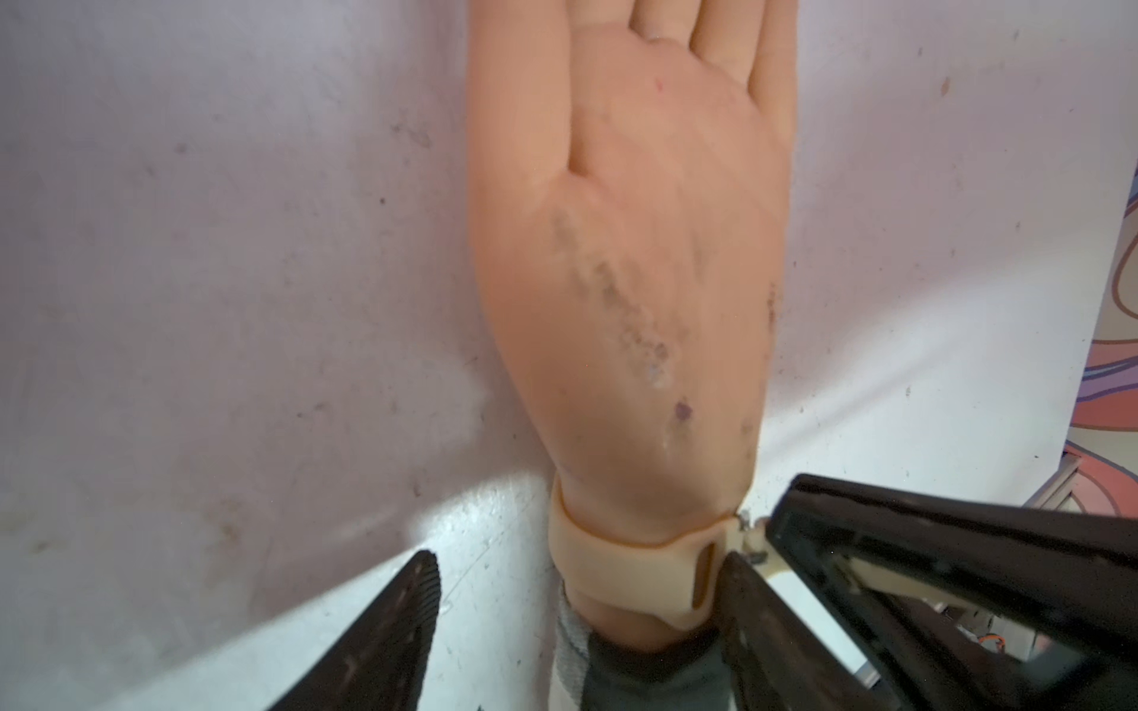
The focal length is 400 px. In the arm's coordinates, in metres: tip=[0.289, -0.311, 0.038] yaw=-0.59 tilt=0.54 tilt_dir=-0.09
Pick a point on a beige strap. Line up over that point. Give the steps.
Beige strap: at (621, 569)
Going straight down, the gripper lands at: (564, 568)
Offset right in the image ≈ 0.009 m
Offset up in the image ≈ 0.004 m
Image right, in the arm's axes = (cos(yaw), sin(yaw)) = (cos(-0.59), sin(-0.59)) = (0.831, -0.556)
Image up, in the arm's axes = (-sin(yaw), cos(yaw)) = (0.556, 0.831)
Move = offset right · image right + offset up · image up = 0.009 · (0.831, -0.556) + 0.004 · (0.556, 0.831) = (0.010, -0.002) m
Target = tip + move = (0.289, -0.311) + (0.010, -0.002) = (0.299, -0.313) m
Length of the move = √(0.010² + (-0.002)²) = 0.010 m
Already lined up (within 0.02 m)? 0.010 < 0.02, so yes
